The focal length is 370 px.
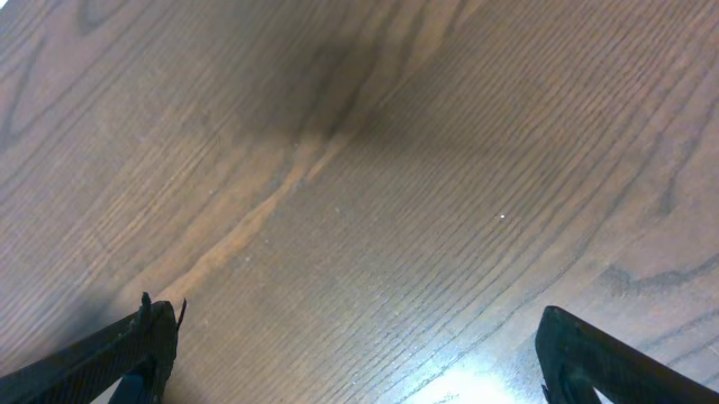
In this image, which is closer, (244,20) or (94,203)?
(244,20)

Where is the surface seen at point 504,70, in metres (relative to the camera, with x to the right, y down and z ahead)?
(0.102, -0.090, 0.249)

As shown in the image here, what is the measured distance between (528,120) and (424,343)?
0.549 feet

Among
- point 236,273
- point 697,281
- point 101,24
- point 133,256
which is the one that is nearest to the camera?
point 697,281

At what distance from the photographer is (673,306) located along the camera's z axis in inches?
8.61

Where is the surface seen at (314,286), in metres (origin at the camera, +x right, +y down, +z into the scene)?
(-0.031, 0.064, 0.270)

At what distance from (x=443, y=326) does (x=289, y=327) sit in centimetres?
11.2

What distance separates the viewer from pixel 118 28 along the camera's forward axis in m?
0.32

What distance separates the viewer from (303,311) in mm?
270

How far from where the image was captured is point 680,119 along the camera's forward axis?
22.4 centimetres

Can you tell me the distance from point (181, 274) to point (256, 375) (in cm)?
10.0

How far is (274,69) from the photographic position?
0.29 metres

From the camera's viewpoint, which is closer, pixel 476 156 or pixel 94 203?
pixel 476 156

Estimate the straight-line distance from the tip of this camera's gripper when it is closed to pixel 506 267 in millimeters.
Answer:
177

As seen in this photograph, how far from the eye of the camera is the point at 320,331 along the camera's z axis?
0.27m

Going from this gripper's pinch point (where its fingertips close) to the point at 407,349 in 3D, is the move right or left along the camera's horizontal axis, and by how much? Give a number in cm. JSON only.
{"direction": "right", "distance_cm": 3.6}

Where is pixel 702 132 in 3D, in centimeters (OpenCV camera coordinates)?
(21.2, -4.1, 22.1)

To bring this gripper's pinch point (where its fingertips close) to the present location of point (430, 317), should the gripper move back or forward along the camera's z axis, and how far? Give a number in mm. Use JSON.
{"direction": "forward", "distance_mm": 155}

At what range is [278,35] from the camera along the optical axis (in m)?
0.29

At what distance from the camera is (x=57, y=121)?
1.091ft

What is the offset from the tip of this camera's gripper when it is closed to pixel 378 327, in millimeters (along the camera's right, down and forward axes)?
(16, 55, 163)

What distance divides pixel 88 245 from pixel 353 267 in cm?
23.9

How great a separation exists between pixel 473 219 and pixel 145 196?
0.27m

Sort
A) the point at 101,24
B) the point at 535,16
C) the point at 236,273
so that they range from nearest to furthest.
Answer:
the point at 535,16 → the point at 236,273 → the point at 101,24

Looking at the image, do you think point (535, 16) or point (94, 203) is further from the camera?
point (94, 203)

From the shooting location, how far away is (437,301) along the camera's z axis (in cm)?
24.9

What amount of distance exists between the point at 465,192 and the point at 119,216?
0.937 feet
